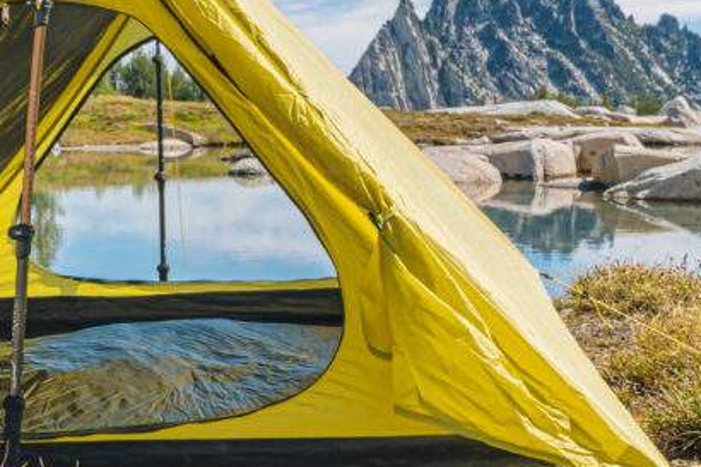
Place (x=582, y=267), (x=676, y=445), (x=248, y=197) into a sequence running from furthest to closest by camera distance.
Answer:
(x=248, y=197)
(x=582, y=267)
(x=676, y=445)

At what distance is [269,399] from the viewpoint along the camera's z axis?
16.2ft

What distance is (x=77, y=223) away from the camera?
17.1 m

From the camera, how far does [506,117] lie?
199ft

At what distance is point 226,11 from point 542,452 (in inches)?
90.0

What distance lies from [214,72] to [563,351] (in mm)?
1987

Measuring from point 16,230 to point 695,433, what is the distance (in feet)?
12.2

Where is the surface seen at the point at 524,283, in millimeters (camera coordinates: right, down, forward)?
(938, 254, 5872)

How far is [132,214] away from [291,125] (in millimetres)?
14601

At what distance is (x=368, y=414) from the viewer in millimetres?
4760

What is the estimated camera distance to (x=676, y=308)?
8.03 m

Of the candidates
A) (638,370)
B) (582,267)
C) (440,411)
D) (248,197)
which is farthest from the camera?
(248,197)

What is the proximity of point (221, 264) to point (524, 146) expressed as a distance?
18.6 metres

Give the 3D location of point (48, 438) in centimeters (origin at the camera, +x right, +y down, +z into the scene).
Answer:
(-134, 90, 447)

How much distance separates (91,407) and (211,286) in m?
2.45

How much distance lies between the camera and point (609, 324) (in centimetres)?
872

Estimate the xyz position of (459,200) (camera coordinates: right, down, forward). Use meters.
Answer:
(0.63, -0.21, 6.18)

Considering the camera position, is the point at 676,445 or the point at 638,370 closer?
the point at 676,445

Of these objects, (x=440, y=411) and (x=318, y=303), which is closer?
(x=440, y=411)

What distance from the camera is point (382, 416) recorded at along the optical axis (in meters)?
4.76

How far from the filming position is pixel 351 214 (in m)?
4.47

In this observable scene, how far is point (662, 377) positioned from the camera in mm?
6816
